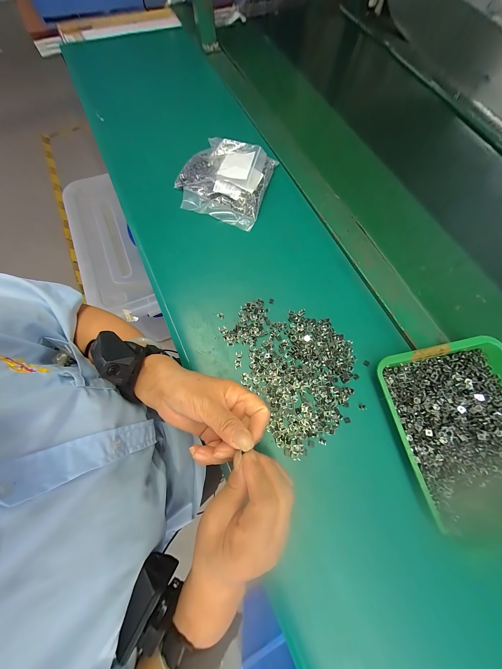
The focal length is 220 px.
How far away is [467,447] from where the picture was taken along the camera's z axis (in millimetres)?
253

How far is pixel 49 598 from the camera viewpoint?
13.7 centimetres

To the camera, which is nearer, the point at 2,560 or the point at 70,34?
the point at 2,560

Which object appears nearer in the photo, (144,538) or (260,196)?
(144,538)

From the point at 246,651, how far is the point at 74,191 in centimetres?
152.5

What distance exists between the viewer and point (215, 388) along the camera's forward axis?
0.220 metres

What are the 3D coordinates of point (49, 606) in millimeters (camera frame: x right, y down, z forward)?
(-126, 170, 136)

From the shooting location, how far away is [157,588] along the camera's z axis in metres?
0.186

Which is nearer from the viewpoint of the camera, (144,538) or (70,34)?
(144,538)

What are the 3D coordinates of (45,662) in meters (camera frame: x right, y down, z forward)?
(-0.119, 0.190, 0.126)

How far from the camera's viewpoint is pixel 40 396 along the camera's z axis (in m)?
0.177

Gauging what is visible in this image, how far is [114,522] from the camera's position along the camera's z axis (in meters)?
0.187

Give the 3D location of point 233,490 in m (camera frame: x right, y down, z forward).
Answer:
(-0.014, 0.131, 0.183)

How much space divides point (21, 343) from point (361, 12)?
1.130m

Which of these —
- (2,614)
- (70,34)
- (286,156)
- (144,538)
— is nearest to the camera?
(2,614)

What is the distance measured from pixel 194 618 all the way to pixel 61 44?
1.096 m

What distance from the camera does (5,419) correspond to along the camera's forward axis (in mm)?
148

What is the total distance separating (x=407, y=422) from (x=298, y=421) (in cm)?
13.1

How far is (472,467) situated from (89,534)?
1.260 feet

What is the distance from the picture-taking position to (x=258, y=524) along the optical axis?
0.153m

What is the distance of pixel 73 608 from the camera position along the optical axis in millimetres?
144

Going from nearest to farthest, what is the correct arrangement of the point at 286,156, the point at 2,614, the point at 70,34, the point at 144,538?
the point at 2,614 < the point at 144,538 < the point at 70,34 < the point at 286,156
